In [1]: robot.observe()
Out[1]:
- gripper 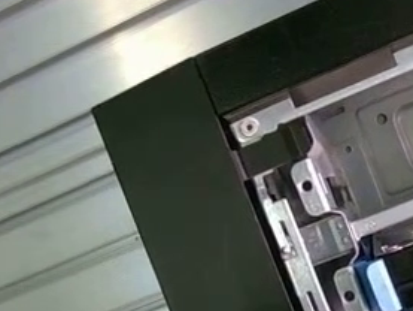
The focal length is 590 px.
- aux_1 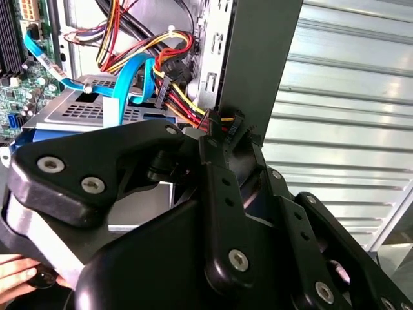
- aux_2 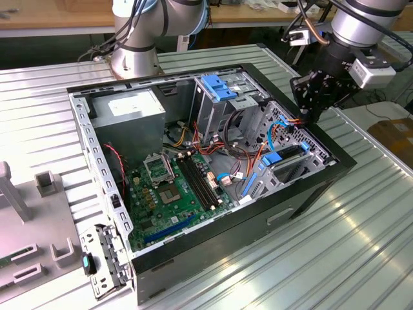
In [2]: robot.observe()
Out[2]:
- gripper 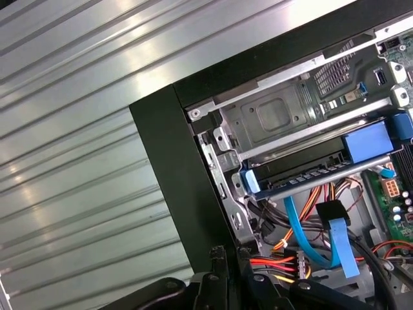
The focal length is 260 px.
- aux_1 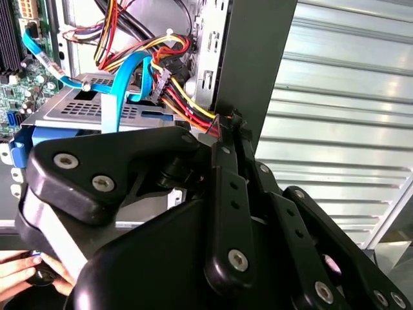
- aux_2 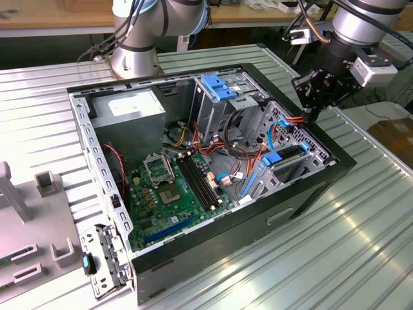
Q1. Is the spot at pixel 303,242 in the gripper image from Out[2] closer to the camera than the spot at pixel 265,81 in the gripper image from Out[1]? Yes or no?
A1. No

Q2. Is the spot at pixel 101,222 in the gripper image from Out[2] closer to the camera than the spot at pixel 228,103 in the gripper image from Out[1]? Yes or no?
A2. No

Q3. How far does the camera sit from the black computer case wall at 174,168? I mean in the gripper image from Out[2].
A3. 6.9 in

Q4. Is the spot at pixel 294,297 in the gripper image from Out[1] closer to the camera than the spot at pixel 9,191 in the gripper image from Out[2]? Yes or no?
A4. Yes

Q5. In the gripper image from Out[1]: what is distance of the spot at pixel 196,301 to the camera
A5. 6.8 in

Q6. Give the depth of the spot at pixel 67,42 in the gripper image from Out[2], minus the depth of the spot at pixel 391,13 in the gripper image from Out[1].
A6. 8.1 in

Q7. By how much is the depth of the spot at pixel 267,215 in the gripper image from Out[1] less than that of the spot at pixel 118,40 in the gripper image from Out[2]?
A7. 7.2 in

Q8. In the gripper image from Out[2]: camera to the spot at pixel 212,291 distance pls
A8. 3.8 in

